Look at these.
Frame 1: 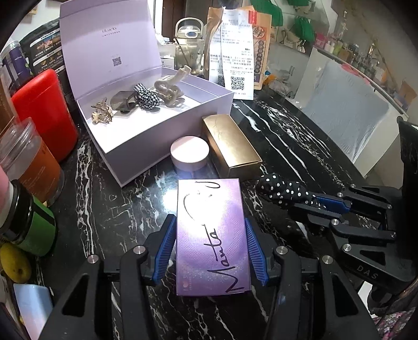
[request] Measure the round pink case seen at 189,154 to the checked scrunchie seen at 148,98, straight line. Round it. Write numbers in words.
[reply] sixteen centimetres
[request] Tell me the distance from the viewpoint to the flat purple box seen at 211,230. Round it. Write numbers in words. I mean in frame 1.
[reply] eleven centimetres
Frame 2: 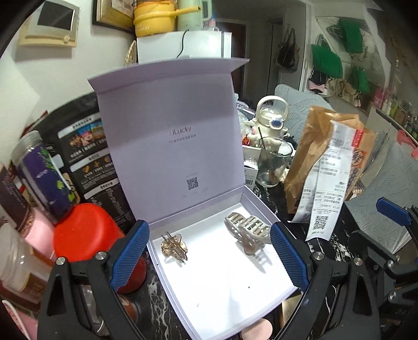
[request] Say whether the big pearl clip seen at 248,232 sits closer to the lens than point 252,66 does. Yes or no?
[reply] yes
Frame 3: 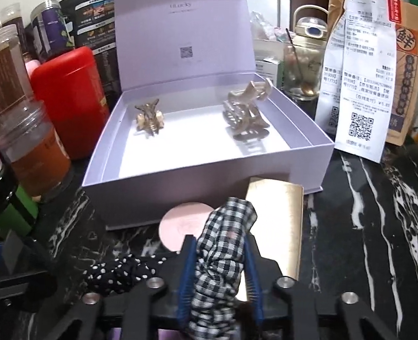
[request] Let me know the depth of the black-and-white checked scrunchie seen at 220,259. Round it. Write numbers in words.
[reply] ten centimetres
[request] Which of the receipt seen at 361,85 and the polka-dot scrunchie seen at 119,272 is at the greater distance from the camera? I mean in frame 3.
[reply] the receipt
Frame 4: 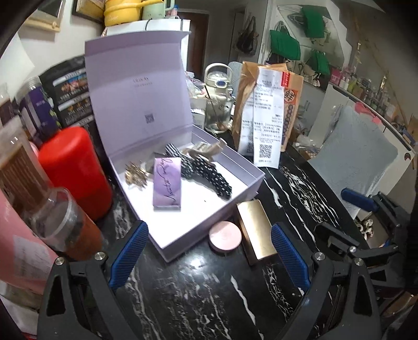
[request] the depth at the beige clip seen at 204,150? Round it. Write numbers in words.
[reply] thirty-two centimetres
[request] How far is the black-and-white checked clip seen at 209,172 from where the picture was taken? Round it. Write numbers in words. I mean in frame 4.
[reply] thirty-one centimetres
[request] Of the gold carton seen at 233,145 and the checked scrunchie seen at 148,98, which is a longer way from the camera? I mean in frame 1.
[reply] the checked scrunchie
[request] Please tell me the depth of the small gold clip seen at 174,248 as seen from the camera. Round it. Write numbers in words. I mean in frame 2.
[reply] twenty-six centimetres
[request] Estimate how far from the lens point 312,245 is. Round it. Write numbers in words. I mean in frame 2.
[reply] twenty-seven centimetres
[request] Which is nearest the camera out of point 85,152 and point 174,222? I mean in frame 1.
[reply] point 174,222
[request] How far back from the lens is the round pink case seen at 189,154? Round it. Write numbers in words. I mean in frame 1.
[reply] twenty centimetres
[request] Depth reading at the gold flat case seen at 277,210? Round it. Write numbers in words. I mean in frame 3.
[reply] fifteen centimetres
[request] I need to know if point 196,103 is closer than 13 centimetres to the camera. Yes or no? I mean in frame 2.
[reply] no
